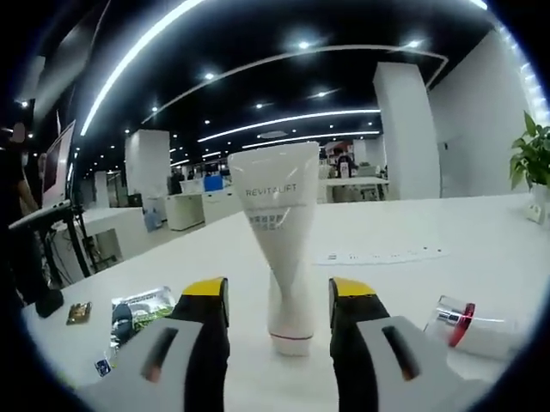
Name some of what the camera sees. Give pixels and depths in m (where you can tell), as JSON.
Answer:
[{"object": "table", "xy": [447, 283]}, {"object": "white tube", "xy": [280, 232], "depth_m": 0.105}]

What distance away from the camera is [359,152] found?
4.74 meters

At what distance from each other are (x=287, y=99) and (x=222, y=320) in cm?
449.1

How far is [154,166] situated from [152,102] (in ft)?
5.49

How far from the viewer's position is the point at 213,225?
2.162 feet

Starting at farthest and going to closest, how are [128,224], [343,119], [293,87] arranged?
1. [343,119]
2. [293,87]
3. [128,224]

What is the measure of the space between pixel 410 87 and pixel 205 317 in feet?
9.88

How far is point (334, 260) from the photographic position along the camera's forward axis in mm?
314

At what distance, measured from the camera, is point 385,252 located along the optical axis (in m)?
0.30

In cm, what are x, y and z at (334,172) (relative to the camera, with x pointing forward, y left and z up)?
(372.2, -119.5, 61.1)

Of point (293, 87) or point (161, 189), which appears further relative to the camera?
point (161, 189)

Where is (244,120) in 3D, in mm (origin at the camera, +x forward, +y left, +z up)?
(4766, 972, 2285)

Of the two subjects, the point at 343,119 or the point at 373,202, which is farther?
the point at 343,119

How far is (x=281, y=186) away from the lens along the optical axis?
4.10 inches

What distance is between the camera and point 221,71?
7.853 ft

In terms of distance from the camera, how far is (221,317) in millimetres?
69

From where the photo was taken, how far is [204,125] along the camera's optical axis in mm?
4641

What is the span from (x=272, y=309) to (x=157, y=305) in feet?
0.67
